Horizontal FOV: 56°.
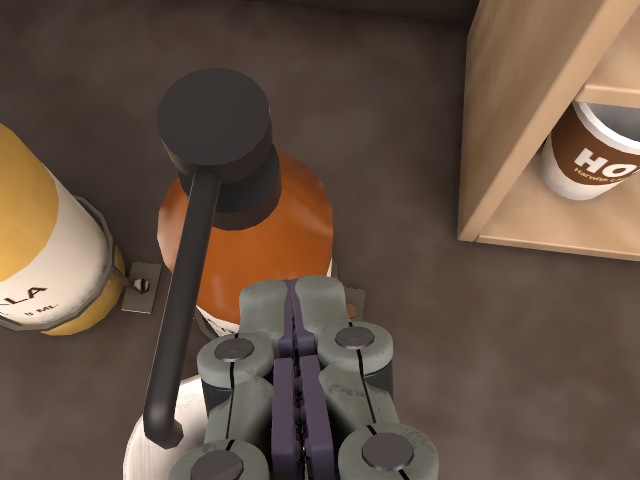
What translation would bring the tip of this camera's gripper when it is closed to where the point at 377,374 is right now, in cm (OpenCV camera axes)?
(1.6, 0.0, -2.2)

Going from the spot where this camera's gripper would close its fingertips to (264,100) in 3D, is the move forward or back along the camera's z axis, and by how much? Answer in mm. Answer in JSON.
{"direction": "forward", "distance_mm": 79}

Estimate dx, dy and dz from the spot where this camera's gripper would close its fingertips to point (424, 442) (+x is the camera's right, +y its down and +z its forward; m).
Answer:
(0.021, 0.005, -0.046)

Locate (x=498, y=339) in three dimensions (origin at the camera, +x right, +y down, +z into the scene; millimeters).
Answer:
(135, 75, 458)

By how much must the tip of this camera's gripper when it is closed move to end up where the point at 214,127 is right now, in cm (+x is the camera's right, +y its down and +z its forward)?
(-3.2, -6.5, 7.5)

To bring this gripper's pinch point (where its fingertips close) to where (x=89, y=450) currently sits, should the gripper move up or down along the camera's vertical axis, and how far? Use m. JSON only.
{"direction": "down", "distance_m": 0.123}

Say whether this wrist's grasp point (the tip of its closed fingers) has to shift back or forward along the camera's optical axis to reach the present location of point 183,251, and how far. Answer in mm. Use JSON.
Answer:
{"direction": "forward", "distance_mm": 65}

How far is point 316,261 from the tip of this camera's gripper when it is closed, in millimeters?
162

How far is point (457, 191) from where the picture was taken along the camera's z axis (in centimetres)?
50.0

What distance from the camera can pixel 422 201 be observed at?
497 mm

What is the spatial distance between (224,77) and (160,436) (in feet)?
0.409

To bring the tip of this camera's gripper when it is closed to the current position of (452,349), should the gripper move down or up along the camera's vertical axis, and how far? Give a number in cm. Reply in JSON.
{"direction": "down", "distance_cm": 5.6}

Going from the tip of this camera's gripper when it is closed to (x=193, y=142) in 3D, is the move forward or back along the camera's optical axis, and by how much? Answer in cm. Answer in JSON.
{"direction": "forward", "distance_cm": 7.3}

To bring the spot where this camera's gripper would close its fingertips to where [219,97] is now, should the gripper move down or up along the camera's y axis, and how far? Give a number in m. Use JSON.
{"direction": "up", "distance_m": 0.077}

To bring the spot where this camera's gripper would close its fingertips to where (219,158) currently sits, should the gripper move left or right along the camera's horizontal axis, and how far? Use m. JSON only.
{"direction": "left", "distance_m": 0.029}

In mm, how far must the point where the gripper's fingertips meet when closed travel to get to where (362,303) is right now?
329

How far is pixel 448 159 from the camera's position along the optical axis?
51.0cm

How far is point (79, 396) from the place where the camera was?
0.442 m
